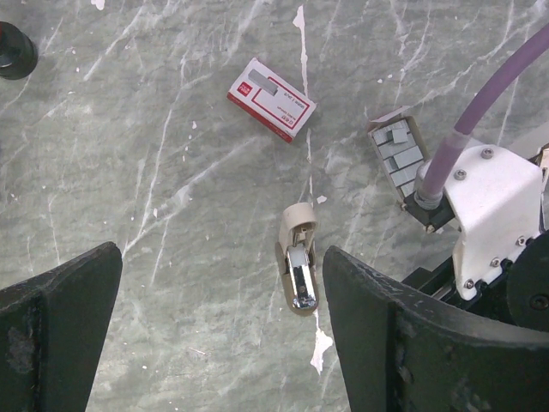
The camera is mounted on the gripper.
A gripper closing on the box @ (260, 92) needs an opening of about 3.9 cm.
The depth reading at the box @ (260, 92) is 31.3 cm.
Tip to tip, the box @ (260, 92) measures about 6.7 cm.
